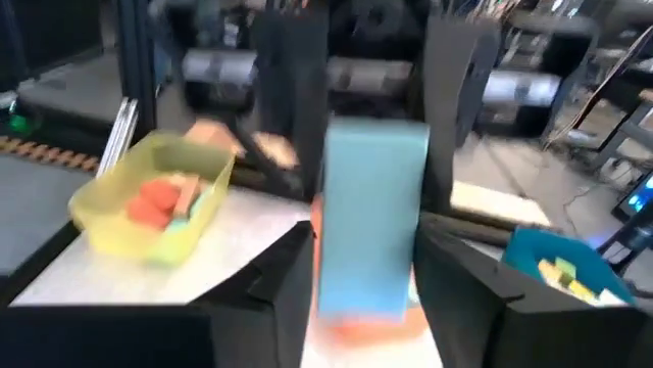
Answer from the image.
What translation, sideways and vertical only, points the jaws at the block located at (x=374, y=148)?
Right by 2 millimetres; up by 33 millimetres

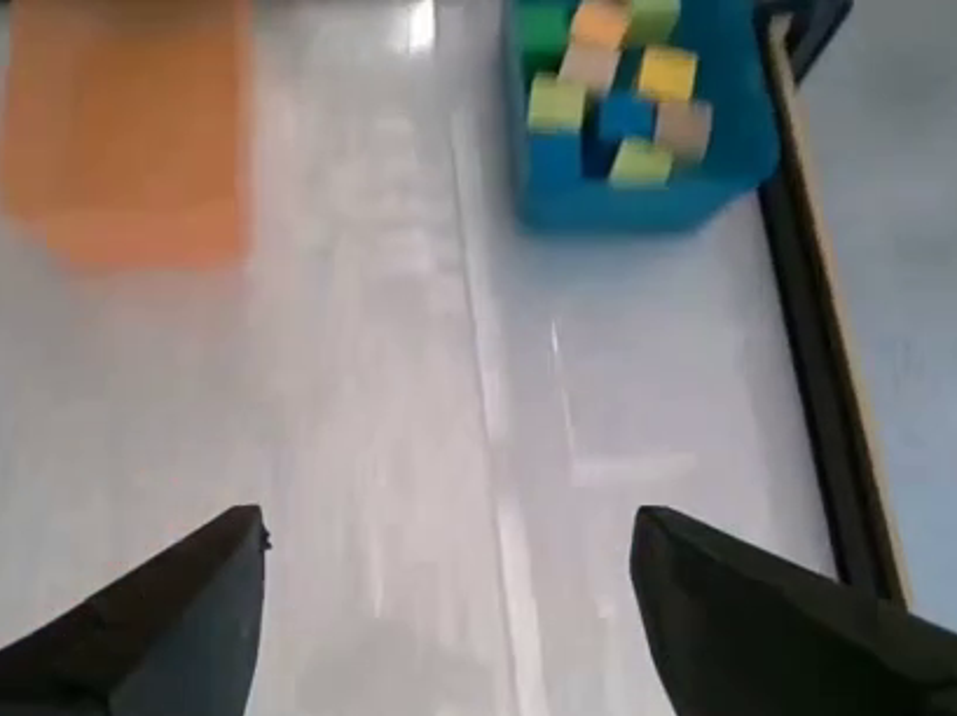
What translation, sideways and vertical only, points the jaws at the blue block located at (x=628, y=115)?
Right by 136 millimetres; up by 66 millimetres

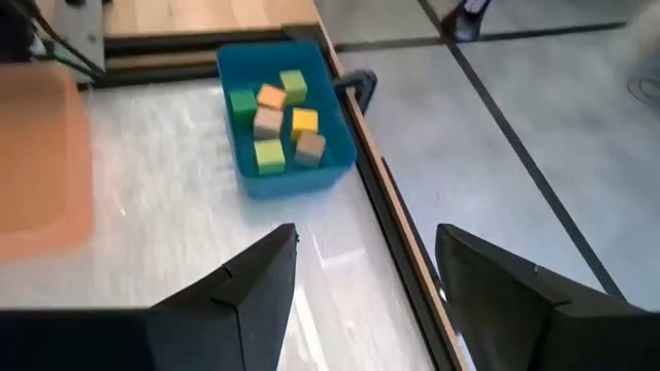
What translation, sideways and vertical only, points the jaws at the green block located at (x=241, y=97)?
Left by 118 millimetres; up by 13 millimetres

